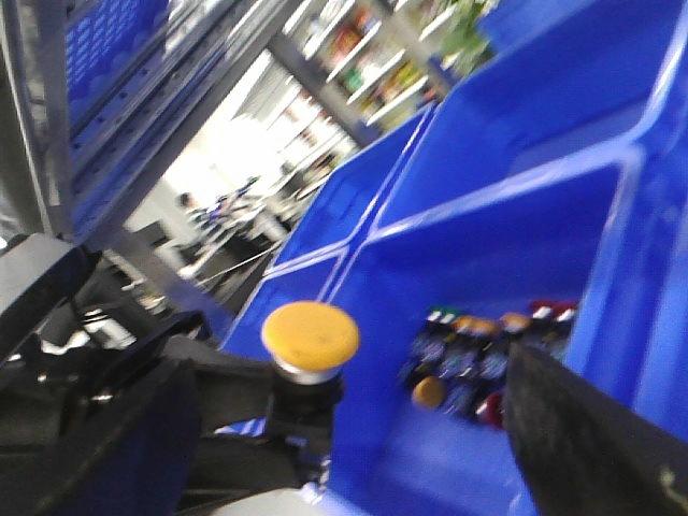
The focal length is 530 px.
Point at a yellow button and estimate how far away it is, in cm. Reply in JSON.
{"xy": [309, 333], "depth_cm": 20.3}
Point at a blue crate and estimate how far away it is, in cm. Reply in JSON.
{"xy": [347, 203], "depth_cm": 122.8}
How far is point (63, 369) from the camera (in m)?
0.230
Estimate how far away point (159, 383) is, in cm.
9.8
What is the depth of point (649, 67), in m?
0.668
